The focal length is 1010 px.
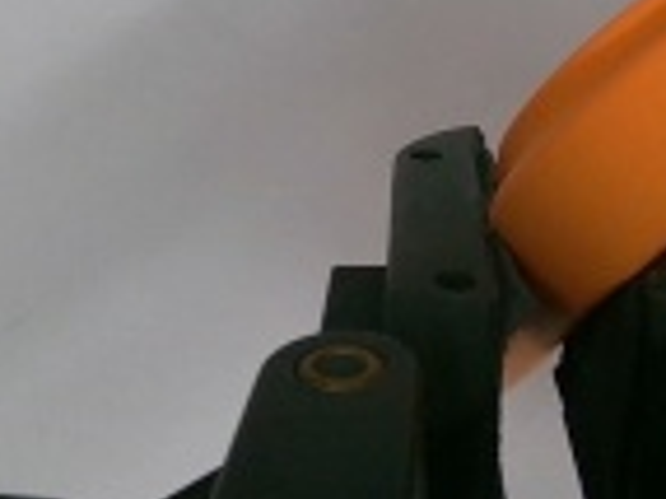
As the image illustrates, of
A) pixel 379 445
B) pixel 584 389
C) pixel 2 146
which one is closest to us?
pixel 379 445

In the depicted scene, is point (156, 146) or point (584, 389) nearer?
point (584, 389)

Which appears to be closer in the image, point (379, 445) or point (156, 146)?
point (379, 445)

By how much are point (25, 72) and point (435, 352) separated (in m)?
0.178

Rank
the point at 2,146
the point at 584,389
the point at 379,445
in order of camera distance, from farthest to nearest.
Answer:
the point at 2,146 → the point at 584,389 → the point at 379,445

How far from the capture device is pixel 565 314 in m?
0.088

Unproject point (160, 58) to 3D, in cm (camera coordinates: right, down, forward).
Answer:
(-3.8, -4.3, 23.4)

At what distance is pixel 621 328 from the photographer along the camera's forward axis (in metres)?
0.083

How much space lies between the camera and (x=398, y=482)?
0.204ft

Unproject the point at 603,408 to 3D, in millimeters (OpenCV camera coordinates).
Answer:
(24, 14, 86)

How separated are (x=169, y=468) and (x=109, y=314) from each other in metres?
0.037

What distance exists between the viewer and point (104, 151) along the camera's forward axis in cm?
23.3

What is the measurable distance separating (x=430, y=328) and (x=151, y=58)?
6.66 inches

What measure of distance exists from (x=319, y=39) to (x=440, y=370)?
6.55 inches

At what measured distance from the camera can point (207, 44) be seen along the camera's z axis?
0.234m

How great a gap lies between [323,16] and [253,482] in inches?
7.27

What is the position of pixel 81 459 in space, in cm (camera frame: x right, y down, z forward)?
(-5.4, 4.6, 23.2)

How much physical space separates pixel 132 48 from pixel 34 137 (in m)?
0.029

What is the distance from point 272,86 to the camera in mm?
234

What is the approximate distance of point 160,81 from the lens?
0.767ft

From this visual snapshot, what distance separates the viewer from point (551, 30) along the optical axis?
23.6 centimetres

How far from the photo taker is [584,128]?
78 millimetres
